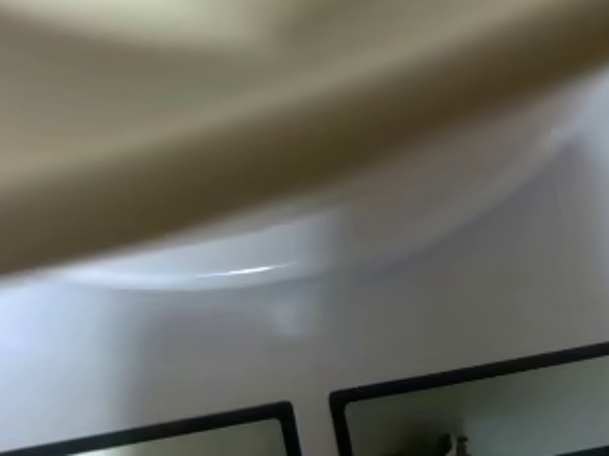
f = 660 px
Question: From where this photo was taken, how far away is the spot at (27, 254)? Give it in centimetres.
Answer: 10.4 centimeters

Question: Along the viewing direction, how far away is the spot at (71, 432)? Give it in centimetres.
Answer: 9.9 centimeters

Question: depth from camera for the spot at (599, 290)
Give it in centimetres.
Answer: 9.1 centimeters

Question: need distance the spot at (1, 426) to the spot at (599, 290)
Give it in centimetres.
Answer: 8.9 centimeters

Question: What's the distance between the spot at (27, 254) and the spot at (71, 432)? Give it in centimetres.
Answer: 2.7 centimeters

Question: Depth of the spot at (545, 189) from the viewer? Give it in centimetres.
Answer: 9.4 centimeters

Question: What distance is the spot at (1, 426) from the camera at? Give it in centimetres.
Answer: 10.0 centimeters

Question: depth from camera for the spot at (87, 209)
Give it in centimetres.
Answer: 10.4 centimeters

